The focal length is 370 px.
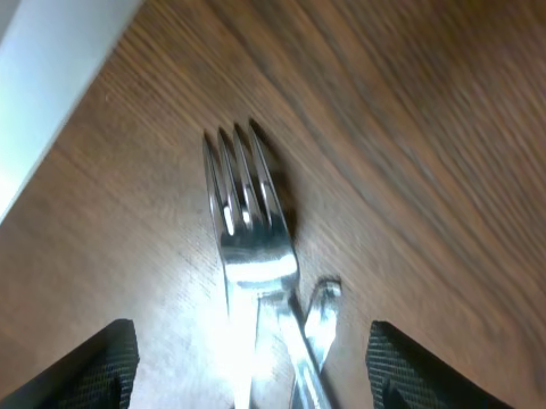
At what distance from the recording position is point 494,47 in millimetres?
115

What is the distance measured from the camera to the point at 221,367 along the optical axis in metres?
0.183

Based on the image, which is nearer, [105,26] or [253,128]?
[105,26]

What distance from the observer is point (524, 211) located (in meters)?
0.139

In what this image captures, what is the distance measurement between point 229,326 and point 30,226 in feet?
0.321

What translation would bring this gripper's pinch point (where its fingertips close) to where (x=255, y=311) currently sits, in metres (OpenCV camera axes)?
(-0.001, 0.013, 0.070)

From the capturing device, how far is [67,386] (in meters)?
0.060

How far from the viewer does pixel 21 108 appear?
0.077 m

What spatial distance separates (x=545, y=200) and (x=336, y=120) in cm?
8.1

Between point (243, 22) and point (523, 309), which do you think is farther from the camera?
point (523, 309)

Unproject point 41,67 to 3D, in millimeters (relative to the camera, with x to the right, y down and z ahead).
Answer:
(-49, -29, 74)

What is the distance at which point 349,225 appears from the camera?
0.144 meters

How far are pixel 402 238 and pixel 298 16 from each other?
8.8 cm

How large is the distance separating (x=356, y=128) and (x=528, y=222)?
0.242 feet

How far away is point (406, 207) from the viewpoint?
140 mm

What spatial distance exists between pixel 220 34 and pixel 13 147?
69 millimetres

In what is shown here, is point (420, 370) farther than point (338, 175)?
No

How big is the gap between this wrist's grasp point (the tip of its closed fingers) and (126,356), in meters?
0.030

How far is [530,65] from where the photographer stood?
11.7 cm

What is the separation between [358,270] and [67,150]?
0.124 meters

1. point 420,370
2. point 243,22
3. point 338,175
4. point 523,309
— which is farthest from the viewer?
point 523,309

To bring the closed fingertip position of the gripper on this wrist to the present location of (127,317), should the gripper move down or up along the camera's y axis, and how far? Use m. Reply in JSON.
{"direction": "down", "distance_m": 0.019}

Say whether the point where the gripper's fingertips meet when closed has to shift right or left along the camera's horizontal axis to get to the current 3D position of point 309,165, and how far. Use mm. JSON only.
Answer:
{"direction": "right", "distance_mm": 20}

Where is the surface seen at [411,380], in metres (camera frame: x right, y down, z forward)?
(0.026, 0.034, 0.072)

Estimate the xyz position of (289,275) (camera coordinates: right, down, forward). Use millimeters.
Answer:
(6, 28, 147)

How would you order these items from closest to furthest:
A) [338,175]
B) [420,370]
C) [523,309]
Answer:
[420,370] < [338,175] < [523,309]

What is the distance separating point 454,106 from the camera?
0.123m
